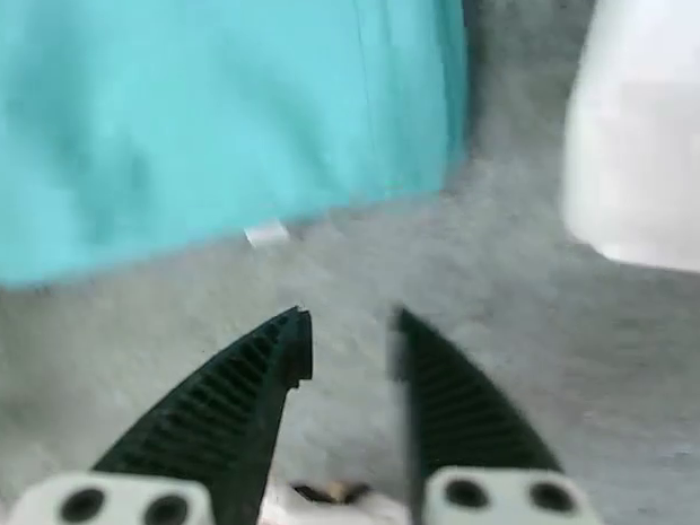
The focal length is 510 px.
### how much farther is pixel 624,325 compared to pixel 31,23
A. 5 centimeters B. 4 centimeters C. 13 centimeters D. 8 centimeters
A.

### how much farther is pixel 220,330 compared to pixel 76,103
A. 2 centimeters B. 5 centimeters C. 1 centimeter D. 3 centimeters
B.

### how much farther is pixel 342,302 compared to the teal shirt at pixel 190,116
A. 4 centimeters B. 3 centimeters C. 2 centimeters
A.

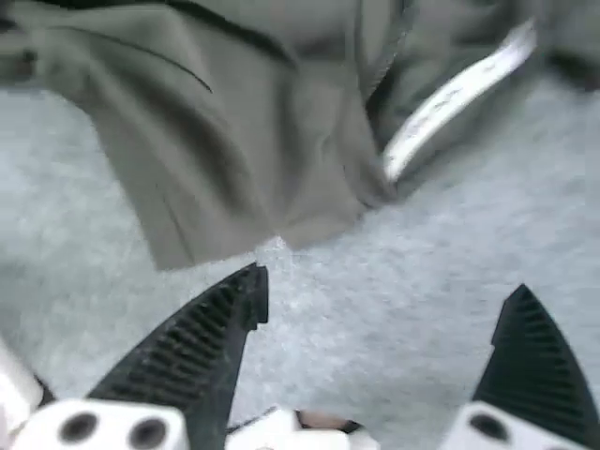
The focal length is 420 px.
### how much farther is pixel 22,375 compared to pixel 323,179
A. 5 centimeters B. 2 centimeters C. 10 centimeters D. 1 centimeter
A.

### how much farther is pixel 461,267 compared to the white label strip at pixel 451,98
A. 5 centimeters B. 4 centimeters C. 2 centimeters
B.

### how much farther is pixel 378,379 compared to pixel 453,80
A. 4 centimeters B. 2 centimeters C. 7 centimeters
C.

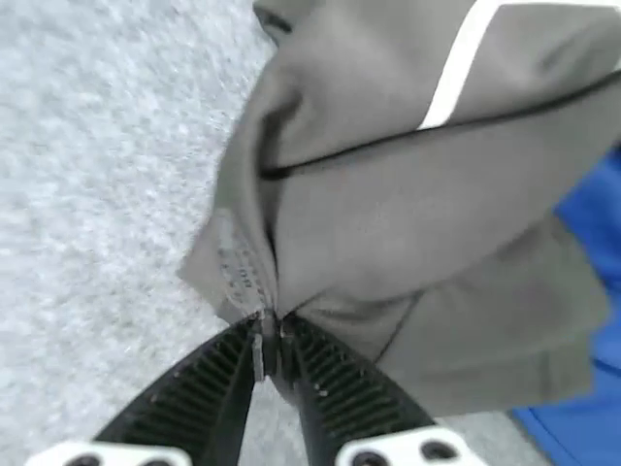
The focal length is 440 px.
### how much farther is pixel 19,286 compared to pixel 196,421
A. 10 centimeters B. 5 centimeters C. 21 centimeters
A.

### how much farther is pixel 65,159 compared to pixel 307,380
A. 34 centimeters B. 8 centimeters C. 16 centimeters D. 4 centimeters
B.

